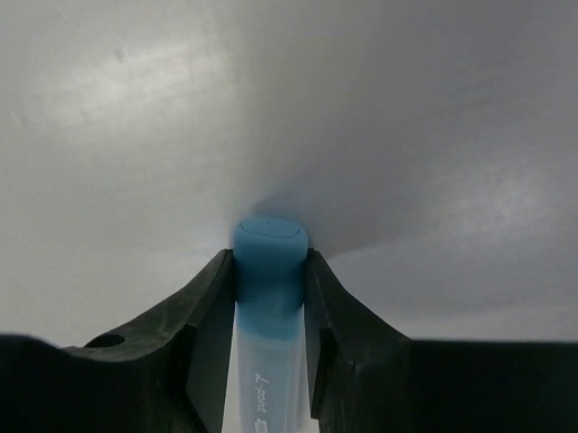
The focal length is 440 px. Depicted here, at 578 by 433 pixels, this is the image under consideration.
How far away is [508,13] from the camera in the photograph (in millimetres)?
105

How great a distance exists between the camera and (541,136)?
4.70 inches

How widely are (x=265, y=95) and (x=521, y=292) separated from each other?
0.347 ft

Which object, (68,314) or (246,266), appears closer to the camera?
(246,266)

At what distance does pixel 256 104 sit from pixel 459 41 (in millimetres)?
55

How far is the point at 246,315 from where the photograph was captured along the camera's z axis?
0.143 metres

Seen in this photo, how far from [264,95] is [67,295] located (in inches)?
4.18

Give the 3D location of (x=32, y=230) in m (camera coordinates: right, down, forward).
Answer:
(-0.087, 0.005, 0.147)

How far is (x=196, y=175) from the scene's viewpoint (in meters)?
0.133

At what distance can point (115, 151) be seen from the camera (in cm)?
13.1

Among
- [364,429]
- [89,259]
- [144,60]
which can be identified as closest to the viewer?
[364,429]

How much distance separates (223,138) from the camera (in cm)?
12.6

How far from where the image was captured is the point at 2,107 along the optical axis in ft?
0.414

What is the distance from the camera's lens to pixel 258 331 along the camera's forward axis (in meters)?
0.145

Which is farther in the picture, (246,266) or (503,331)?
(503,331)

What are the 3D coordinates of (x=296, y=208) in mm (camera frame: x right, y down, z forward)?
(2, -2, 136)

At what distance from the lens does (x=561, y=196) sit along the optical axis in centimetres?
12.8

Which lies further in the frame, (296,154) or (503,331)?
(503,331)

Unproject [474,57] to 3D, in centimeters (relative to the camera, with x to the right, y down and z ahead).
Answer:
(4.8, -4.1, 11.1)

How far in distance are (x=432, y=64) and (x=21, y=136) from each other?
0.121 m

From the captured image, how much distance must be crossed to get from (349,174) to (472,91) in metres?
0.040

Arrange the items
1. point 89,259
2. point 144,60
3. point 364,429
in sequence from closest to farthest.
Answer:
point 364,429 < point 144,60 < point 89,259

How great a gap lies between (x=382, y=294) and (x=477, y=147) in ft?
0.190
